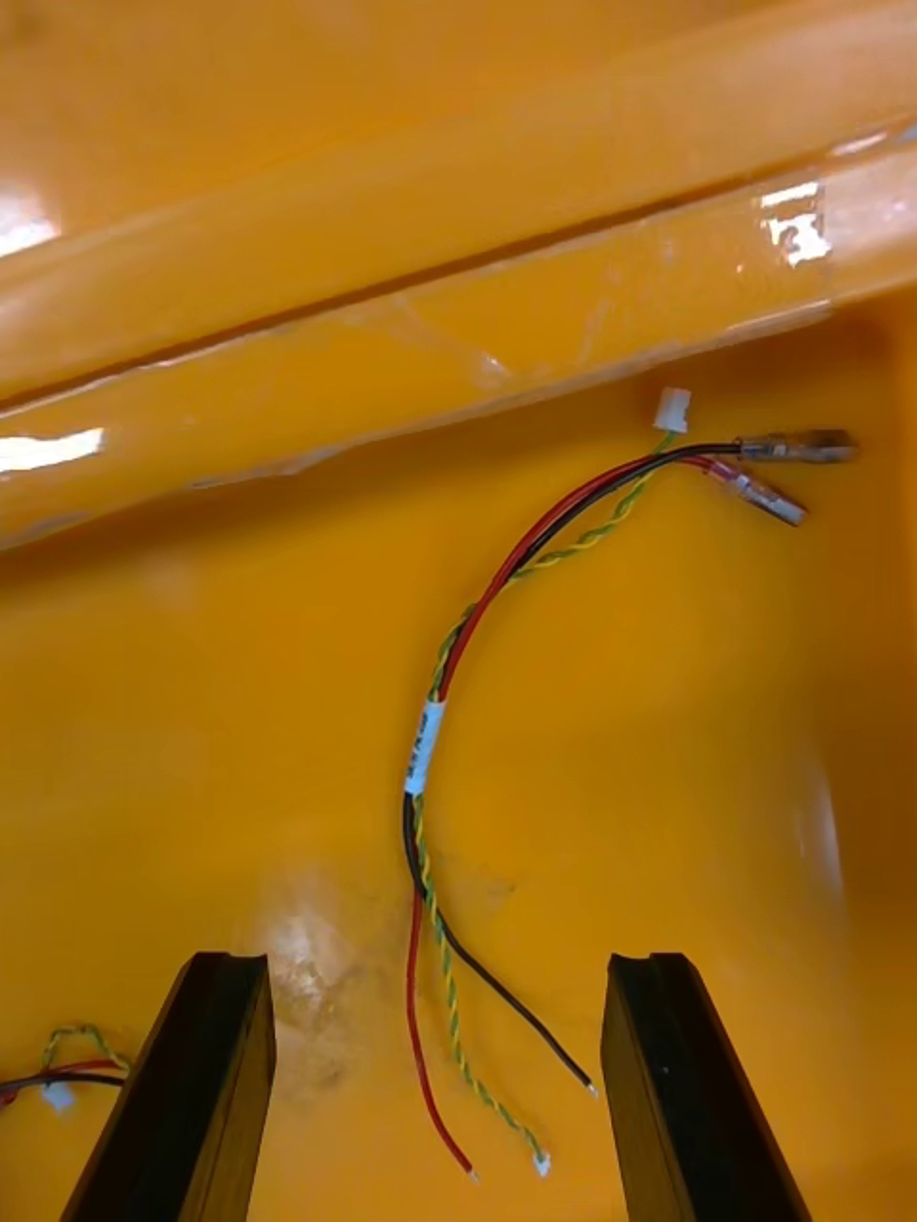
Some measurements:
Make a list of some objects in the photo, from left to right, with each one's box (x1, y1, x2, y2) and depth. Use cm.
- wire harness: [0, 1023, 132, 1109], 20.0 cm
- wire harness: [403, 430, 856, 1180], 15.9 cm

